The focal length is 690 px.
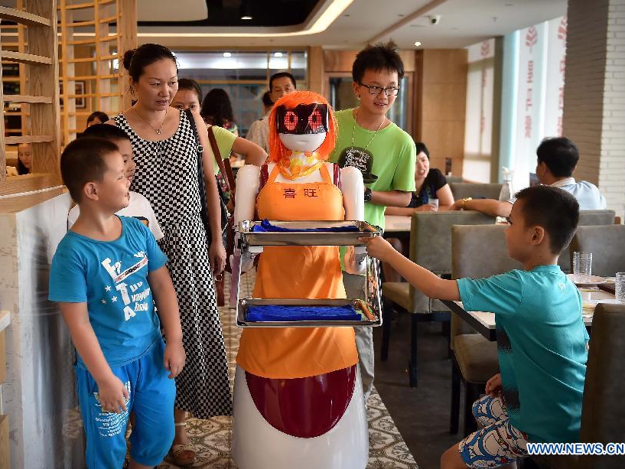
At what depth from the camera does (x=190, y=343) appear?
242cm

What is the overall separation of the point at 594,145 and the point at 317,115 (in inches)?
222

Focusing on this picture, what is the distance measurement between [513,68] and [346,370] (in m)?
10.4

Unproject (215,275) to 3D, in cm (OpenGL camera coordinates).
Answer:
(-37, -15, -261)

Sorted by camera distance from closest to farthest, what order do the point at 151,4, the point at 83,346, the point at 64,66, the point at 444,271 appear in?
the point at 83,346, the point at 444,271, the point at 64,66, the point at 151,4

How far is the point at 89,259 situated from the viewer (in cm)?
175

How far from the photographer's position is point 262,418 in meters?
2.14

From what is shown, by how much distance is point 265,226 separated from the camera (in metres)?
1.81

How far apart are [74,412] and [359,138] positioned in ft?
4.74

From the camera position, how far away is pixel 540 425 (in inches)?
73.2

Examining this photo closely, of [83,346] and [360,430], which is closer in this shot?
[83,346]

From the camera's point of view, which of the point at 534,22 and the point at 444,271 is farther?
the point at 534,22

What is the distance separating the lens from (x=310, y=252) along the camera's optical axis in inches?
82.7

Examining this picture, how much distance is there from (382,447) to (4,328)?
172 centimetres

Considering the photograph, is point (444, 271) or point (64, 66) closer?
point (444, 271)

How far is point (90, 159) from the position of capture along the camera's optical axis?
1760mm

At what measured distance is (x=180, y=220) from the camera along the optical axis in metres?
2.31

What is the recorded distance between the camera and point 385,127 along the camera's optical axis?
276cm

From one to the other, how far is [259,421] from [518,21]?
9128mm

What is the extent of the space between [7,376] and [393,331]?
3.20 metres

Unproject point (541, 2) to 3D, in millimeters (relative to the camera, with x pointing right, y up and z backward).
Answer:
(2753, 2791, -8375)

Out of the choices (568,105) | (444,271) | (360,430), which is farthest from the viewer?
(568,105)

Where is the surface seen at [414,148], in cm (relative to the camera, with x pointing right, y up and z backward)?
(41, 34, -277)
